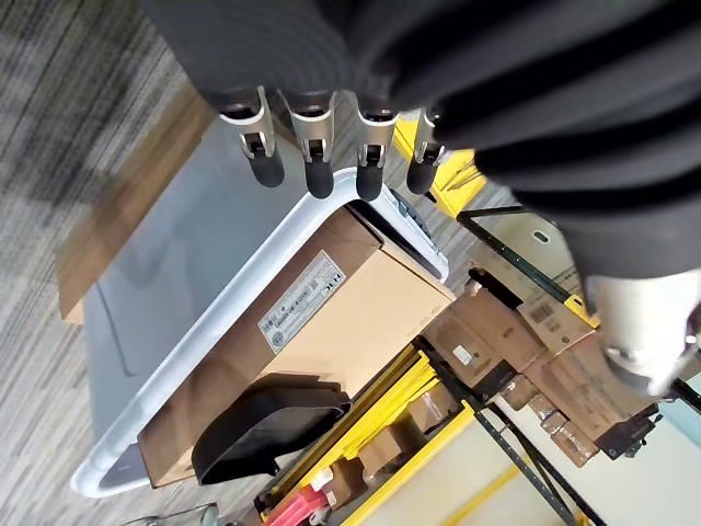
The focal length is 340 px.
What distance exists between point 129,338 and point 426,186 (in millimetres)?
475

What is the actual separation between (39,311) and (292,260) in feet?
2.480

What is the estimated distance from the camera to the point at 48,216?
0.653m

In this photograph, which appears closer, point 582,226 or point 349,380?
point 582,226

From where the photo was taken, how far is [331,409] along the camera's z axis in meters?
0.548

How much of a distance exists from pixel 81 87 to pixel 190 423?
1.850ft

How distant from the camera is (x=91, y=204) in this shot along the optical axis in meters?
0.677

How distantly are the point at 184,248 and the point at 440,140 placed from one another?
0.483 meters

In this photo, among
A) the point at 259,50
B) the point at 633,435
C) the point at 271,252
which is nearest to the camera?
the point at 259,50

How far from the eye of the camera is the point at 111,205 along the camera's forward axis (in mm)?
643

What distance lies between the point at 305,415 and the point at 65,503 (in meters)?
1.506

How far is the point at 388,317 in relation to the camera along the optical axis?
48.9cm

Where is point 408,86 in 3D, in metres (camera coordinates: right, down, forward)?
(0.009, -0.035, 0.060)

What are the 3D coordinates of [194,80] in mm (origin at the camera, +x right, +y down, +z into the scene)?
(-37, -46, 77)

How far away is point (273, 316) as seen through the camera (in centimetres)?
39.8

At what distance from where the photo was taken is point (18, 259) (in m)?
0.675

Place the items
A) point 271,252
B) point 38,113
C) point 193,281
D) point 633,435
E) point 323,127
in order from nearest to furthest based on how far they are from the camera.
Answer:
point 323,127, point 271,252, point 193,281, point 38,113, point 633,435

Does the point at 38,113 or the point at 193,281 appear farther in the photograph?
the point at 38,113

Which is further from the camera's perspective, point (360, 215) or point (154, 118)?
point (154, 118)

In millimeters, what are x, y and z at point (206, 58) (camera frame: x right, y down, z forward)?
(-30, -44, 67)

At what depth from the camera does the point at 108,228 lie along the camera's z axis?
0.624m

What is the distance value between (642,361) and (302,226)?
306 millimetres

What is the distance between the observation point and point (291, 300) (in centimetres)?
39.0
